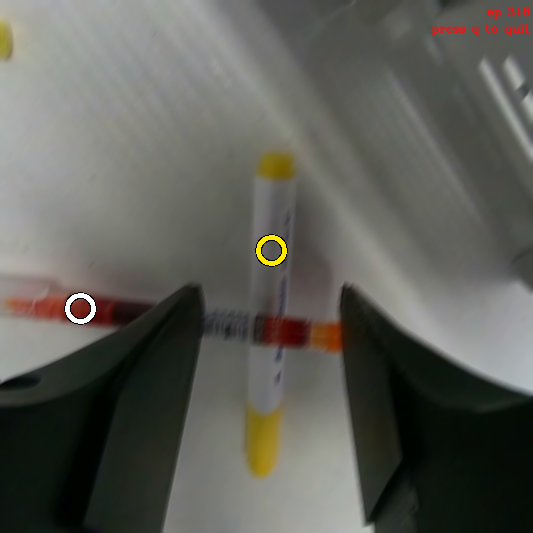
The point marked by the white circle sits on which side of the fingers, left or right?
Left

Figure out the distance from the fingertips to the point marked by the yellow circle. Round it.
Roughly 2 centimetres

